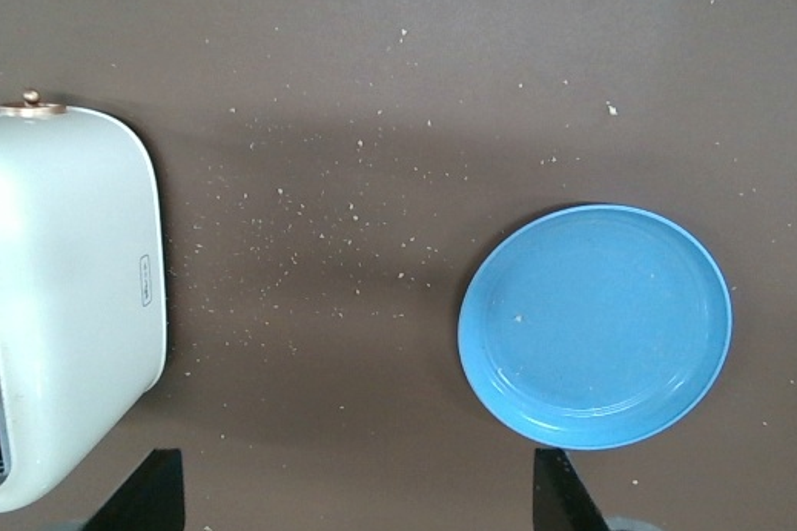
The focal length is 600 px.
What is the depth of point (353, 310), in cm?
46.8
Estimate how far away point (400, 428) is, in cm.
49.6
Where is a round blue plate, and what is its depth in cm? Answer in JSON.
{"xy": [596, 326], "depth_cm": 45.4}
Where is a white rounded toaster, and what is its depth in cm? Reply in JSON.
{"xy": [48, 307], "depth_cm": 31.6}
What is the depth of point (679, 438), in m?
0.485
